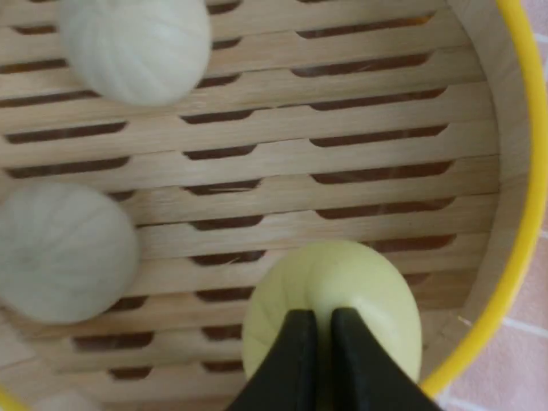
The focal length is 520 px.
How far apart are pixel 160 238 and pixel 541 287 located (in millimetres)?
159

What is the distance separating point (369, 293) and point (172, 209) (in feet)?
0.372

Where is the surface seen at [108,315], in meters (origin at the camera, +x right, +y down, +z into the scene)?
(-0.066, 0.044, 0.210)

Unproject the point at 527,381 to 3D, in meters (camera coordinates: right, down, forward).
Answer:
(0.107, 0.074, 0.214)

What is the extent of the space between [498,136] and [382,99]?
0.149ft

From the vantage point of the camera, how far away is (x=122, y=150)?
21.0 centimetres

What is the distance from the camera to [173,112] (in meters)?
0.209

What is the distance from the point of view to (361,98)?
20.0cm

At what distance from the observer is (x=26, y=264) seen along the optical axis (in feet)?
0.619

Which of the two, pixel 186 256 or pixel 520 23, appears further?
pixel 186 256

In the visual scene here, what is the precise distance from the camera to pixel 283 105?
0.205m

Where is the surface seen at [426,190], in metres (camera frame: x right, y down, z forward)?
(0.058, -0.006, 0.194)

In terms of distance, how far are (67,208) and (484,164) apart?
15.4cm

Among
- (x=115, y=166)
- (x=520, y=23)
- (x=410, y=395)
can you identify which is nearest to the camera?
(x=410, y=395)

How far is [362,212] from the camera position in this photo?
0.644 feet

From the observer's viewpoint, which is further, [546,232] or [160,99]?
[546,232]

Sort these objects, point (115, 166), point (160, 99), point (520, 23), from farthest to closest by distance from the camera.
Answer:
point (115, 166)
point (160, 99)
point (520, 23)

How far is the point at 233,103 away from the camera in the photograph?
8.13 inches

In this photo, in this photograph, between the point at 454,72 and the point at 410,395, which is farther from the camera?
the point at 454,72

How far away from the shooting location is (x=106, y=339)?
0.689 feet

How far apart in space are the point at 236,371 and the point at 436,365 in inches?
3.12

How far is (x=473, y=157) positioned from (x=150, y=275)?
132mm

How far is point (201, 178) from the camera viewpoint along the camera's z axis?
206 millimetres
